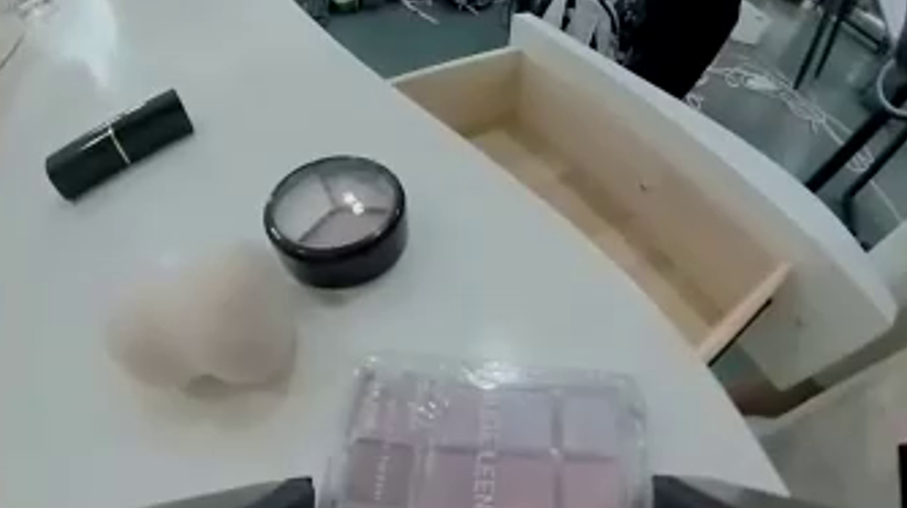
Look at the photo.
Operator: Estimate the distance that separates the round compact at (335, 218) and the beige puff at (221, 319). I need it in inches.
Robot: 2.0 in
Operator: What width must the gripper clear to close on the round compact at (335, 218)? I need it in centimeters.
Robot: 4.6 cm
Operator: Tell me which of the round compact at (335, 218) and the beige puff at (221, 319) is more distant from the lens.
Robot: The round compact
